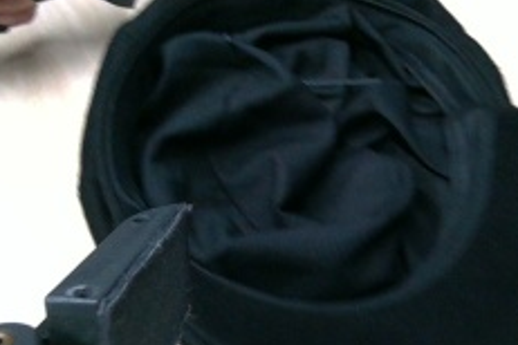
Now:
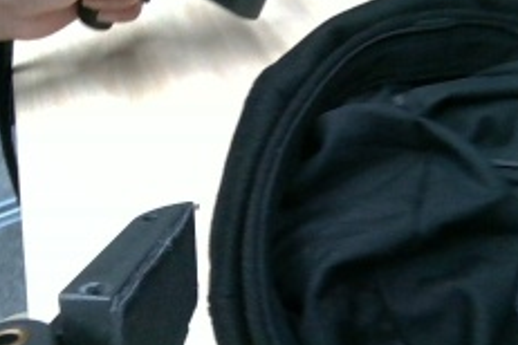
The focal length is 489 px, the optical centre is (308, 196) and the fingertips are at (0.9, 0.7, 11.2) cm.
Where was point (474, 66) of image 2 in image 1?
[291, 16]
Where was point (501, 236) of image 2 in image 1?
[304, 122]
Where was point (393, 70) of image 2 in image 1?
[226, 22]
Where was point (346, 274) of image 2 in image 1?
[178, 148]
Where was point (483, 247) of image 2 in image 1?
[289, 130]
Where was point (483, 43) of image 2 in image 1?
out of view
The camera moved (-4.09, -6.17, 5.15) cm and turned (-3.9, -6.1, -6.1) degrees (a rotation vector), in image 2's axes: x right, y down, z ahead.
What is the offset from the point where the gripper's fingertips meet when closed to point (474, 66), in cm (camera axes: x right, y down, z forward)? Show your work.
In image 1: (291, 16)
Lens distortion: small
Without the rotation = (291, 16) rotated by (3.9, 6.1, 6.1) degrees = (365, -22)
Parallax in x = 365 − 474 = -109 px
Pixels from centre = 365 − 308 = 57 px
Depth = (focal length × move right − pixels from centre × move ahead) / parallax = (489 × (-4.09) − 57 × 5.15) / (-109) = (-2000.01 − 293.55) / (-109) = -2293.56 / (-109) = 21.0 cm
Right of the camera = (x − centre x) × depth / focal length = (474 − 308) × 21.0 / 489 = 7.1 cm
Down from the camera = (y − centre y) × depth / focal length = (66 − 196) × 21.0 / 489 = -5.6 cm
From the fingertips = (right, down, depth) − fingertips = (7.1, -5.6, 21.0) − (0.9, 0.7, 11.2) = (6.2, -6.3, 9.8) cm
If I closed now, would that point be between the fingertips? no
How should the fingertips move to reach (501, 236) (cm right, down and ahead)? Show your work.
In image 1: (304, 122)
Lens distortion: small
Without the rotation = (304, 122) rotated by (3.9, 6.1, 6.1) degrees = (366, 90)
Parallax in y = 90 − 236 = -146 px
Pixels from centre = 90 − 196 = -106 px
Depth = (focal length × move down − pixels from centre × move ahead) / parallax = (489 × (-6.17) − (-106) × 5.15) / (-146) = (-3017.13 − (-545.9)) / (-146) = -2471.23 / (-146) = 16.9 cm
Right of the camera = (x − centre x) × depth / focal length = (501 − 308) × 16.9 / 489 = 6.7 cm
Down from the camera = (y − centre y) × depth / focal length = (236 − 196) × 16.9 / 489 = 1.4 cm
From the fingertips = (right, down, depth) − fingertips = (6.7, 1.4, 16.9) − (0.9, 0.7, 11.2) = (5.8, 0.7, 5.7) cm
If I closed now, would that point be between the fingertips? no
